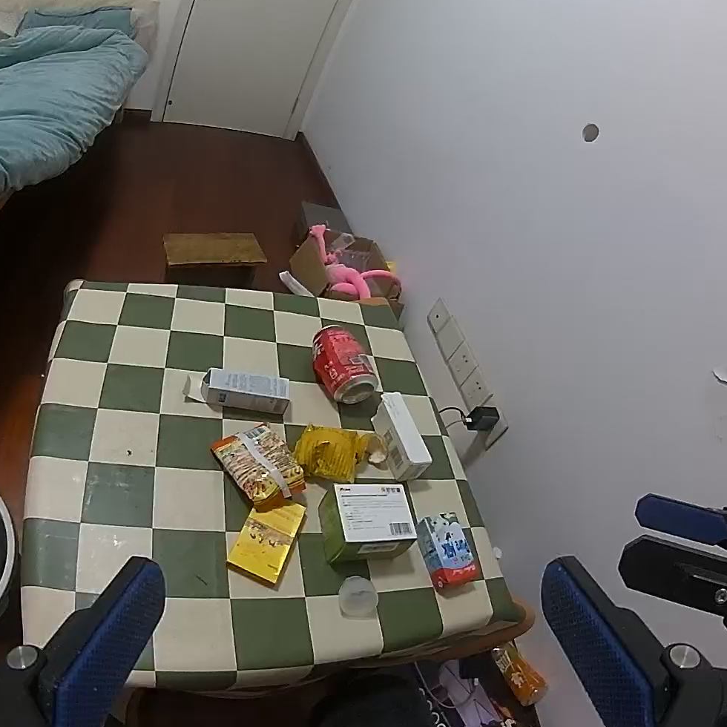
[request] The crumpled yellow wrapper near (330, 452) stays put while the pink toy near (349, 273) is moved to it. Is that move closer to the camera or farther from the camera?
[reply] Closer.
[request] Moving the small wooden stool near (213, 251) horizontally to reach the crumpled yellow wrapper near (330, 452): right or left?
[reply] Right.
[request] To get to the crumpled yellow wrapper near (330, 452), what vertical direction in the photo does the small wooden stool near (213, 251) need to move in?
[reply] Down.
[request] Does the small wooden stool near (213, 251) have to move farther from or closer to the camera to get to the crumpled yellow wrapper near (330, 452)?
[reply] Closer.
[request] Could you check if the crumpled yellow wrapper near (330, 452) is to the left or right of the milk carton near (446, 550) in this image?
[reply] Left.
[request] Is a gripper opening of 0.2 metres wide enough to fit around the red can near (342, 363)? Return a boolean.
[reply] True
